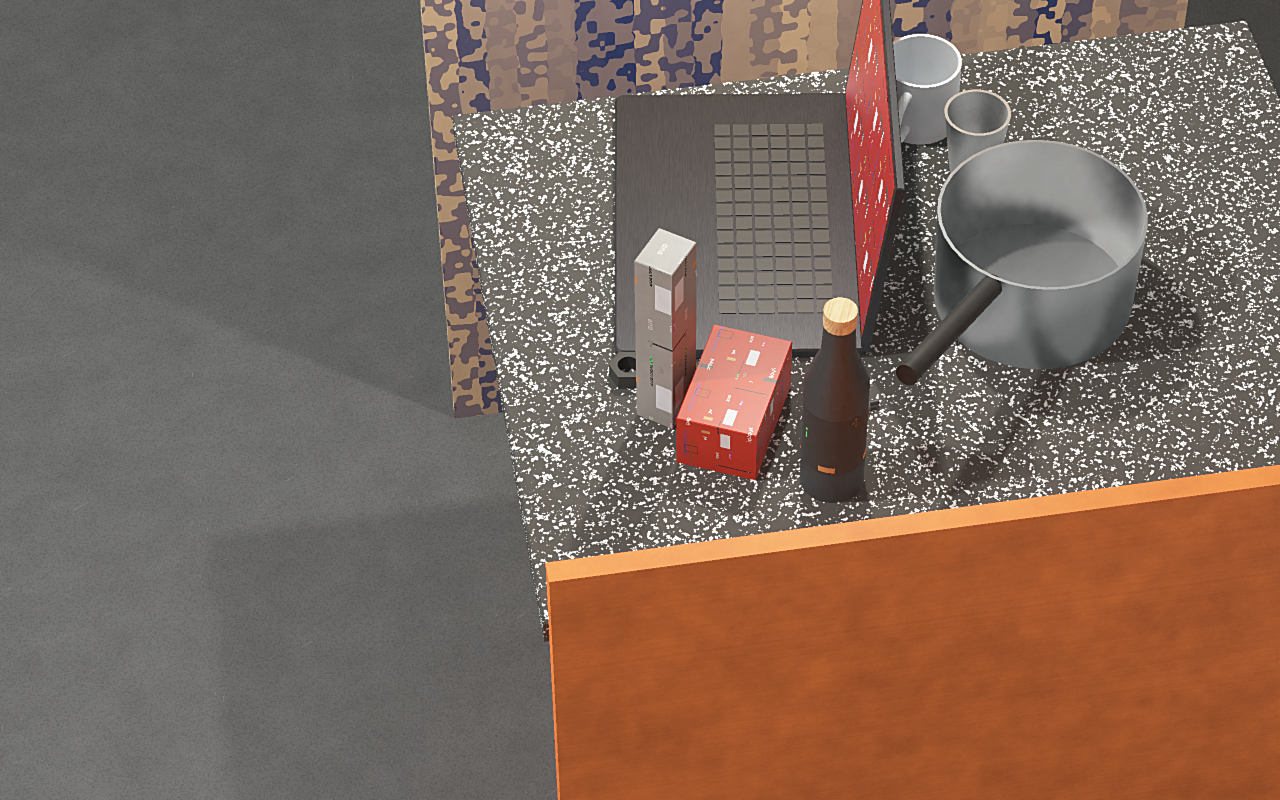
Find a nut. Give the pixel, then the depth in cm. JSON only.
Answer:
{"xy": [622, 376], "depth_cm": 308.8}

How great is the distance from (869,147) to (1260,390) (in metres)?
0.441

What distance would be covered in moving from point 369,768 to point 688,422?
862mm

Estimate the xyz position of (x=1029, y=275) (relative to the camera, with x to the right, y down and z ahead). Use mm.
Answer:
(383, -122, 3188)

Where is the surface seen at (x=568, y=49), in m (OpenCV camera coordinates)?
(-0.079, -0.388, 3.585)

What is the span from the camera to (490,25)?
139.35 inches

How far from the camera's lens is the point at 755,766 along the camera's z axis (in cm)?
284.0

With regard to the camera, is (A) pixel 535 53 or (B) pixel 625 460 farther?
(A) pixel 535 53

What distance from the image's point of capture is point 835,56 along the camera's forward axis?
3.658 metres

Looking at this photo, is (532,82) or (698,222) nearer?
(698,222)

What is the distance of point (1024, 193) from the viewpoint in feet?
10.509

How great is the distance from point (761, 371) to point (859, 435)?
0.132 metres

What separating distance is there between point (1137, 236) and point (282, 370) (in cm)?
133.3

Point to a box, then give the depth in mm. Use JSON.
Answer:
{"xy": [665, 325], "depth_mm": 2962}

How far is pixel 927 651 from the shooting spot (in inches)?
108.36

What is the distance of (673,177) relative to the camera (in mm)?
3272

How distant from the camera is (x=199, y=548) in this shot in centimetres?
388.3

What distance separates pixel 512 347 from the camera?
10.293ft

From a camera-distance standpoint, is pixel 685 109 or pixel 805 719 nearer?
pixel 805 719
